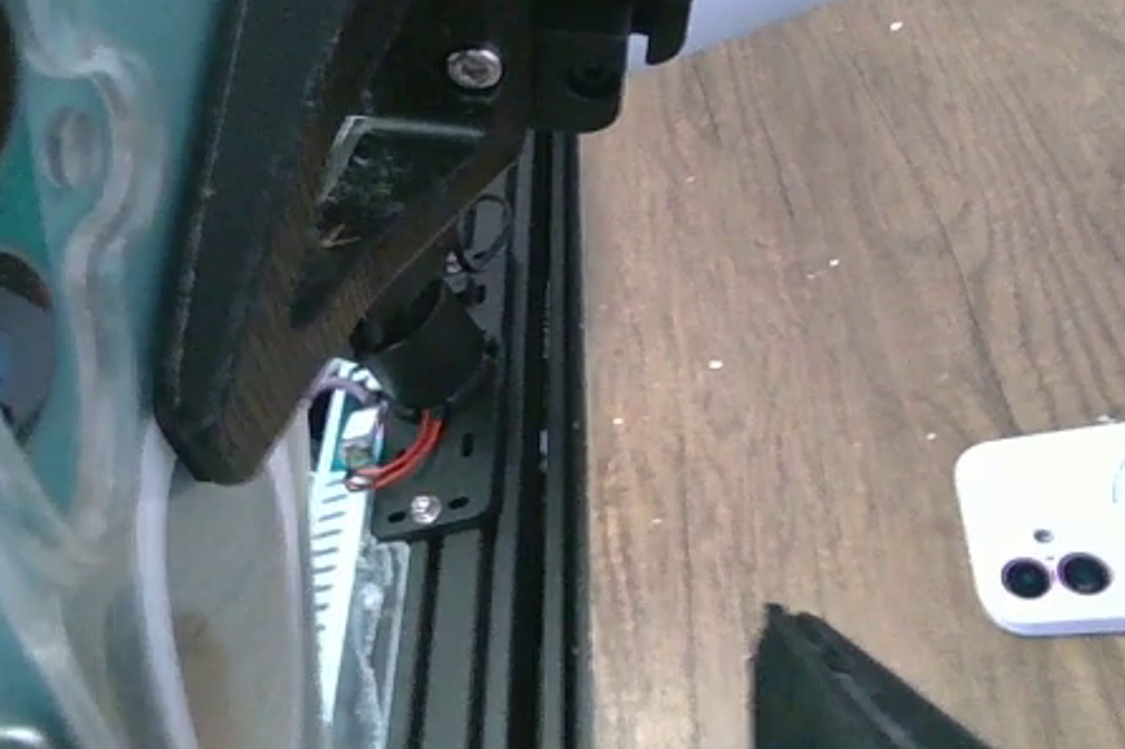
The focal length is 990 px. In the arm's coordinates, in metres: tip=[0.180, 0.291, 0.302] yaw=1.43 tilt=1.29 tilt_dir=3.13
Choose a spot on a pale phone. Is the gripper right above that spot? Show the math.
Pale phone: at (1121, 520)
Going straight down, the gripper lands at: (488, 673)
Error right in the picture ~ 0.121 m
Error up in the picture ~ 0.158 m
Picture right, in the arm's axes = (cos(yaw), sin(yaw)) = (cos(1.43), sin(1.43)) = (0.140, 0.990)
Picture up, in the arm's axes = (-sin(yaw), cos(yaw)) = (-0.990, 0.140)
Move = error right * picture right + error up * picture up = 0.121 * (0.140, 0.990) + 0.158 * (-0.990, 0.140) = (-0.139, 0.142) m
Target = tip + move = (0.180, 0.291) + (-0.139, 0.142) = (0.041, 0.433) m
Distance to move = sqrt((-0.139)**2 + 0.142**2) = 0.199 m
Lined up (within 0.02 m)? 0.199 >= 0.02, so no
